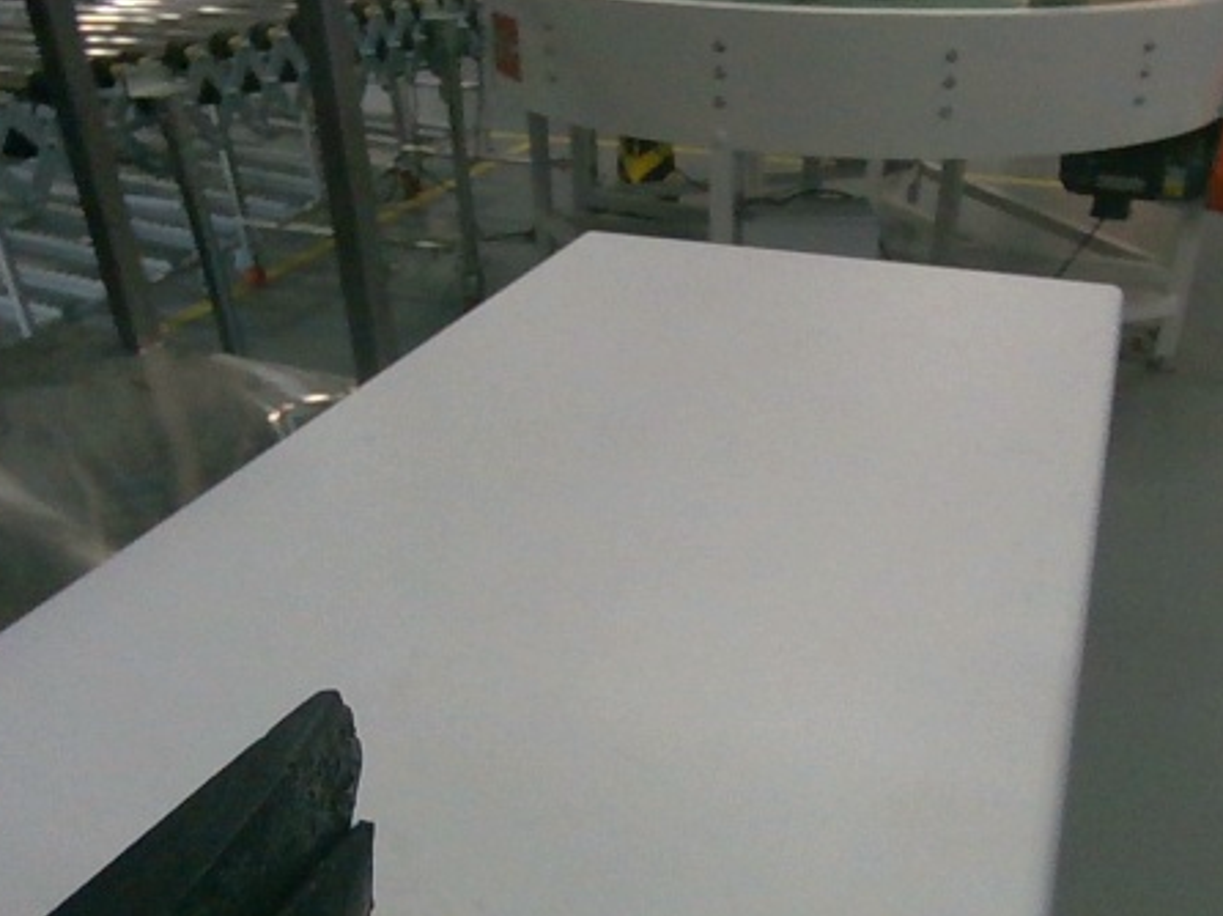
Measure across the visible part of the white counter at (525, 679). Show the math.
Physical span ≈ 49.5 cm
Endpoints: (0, 635), (1071, 726)
Apparent span = sqrt((1071 - 0)^2 + (726 - 635)^2) = 1075 px
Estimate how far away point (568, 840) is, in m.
0.416
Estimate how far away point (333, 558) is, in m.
0.589
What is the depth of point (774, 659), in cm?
51.4
